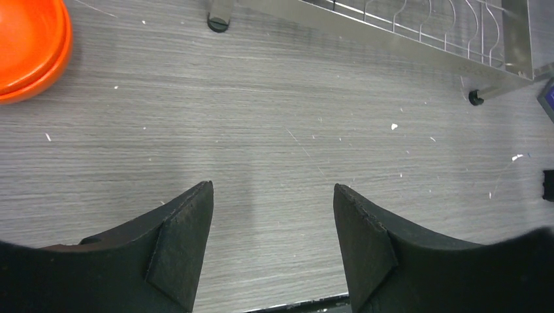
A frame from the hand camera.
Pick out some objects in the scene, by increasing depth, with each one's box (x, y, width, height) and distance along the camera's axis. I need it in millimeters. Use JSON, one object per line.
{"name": "orange bowl", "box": [0, 0, 73, 104], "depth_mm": 208}
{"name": "metal dish rack", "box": [208, 0, 346, 105], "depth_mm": 444}

